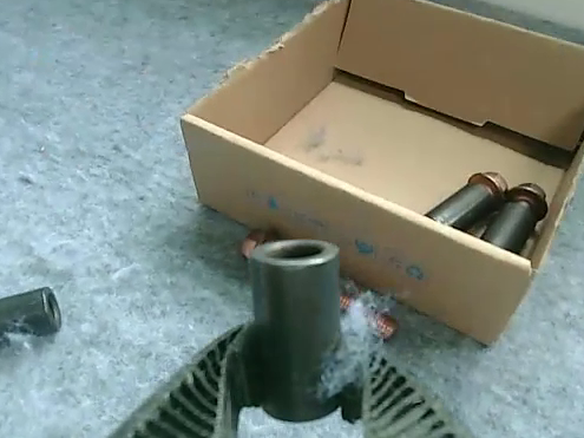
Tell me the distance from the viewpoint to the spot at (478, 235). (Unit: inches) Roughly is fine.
about 9 in

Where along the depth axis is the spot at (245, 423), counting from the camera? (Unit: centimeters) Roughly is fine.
about 19 cm

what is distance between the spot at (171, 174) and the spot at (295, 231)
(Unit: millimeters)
about 86 mm

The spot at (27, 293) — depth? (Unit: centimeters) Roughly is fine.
about 21 cm

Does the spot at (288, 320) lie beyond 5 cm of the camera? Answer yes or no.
yes

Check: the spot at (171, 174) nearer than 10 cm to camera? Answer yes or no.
no

